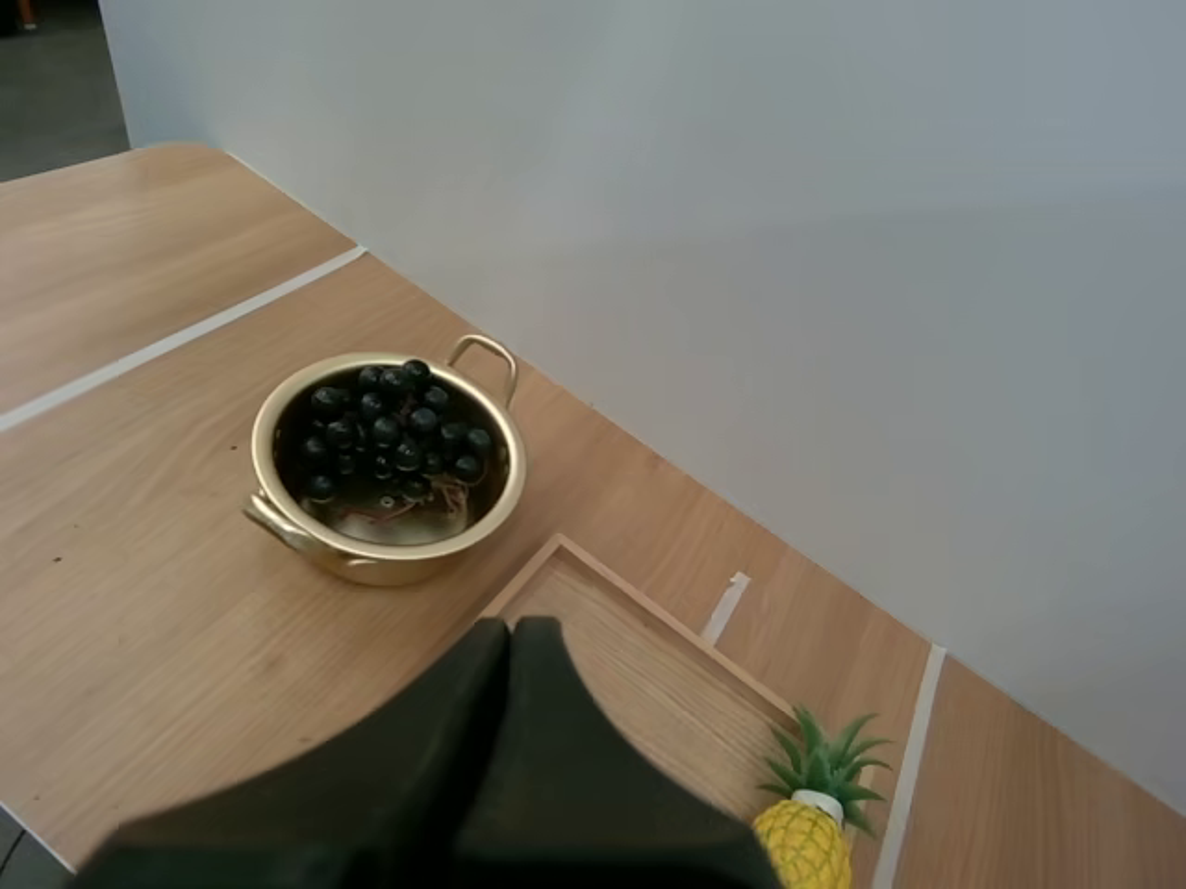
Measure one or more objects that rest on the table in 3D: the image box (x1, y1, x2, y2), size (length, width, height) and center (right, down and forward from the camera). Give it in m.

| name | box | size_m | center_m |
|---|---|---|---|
| gold metal pot | [245, 335, 526, 585] | [0.162, 0.157, 0.090] | [-0.130, 0.020, 0.464] |

